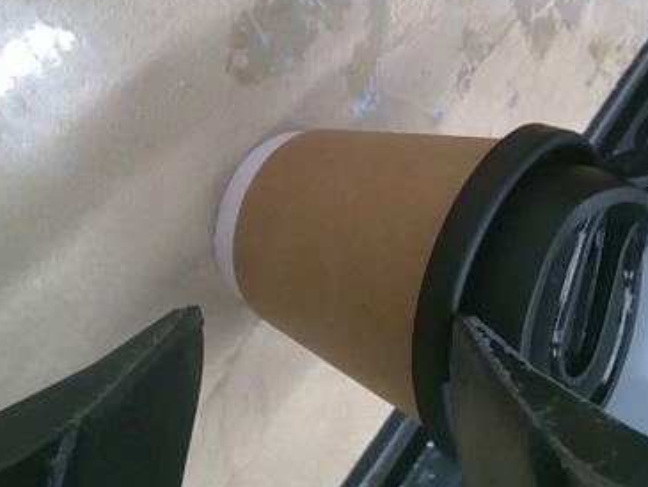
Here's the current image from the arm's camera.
the camera and the spot at pixel <13, 352> more than 100 millimetres apart?
Answer:
yes
the camera and the spot at pixel <39, 329> more than 100 millimetres apart?
Answer:
yes
the camera and the spot at pixel <629, 224> more than 200 millimetres apart?
Answer:
no
